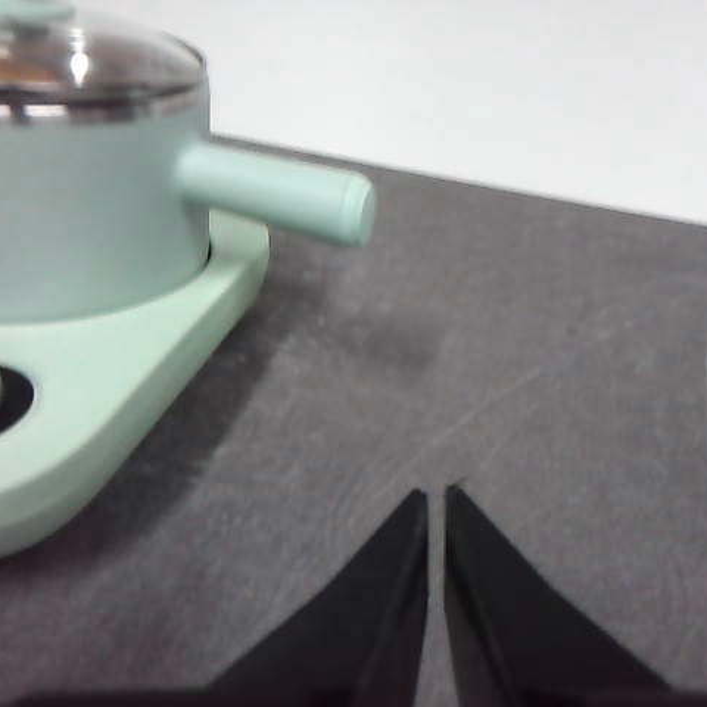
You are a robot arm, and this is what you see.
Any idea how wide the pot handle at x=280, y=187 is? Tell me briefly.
The real-world width of the pot handle at x=280, y=187 is close to 1.2 in.
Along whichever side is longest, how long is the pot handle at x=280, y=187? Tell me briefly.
At full length, the pot handle at x=280, y=187 measures close to 3.4 in.
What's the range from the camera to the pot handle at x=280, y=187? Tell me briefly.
The estimated depth of the pot handle at x=280, y=187 from the camera is 11.1 in.
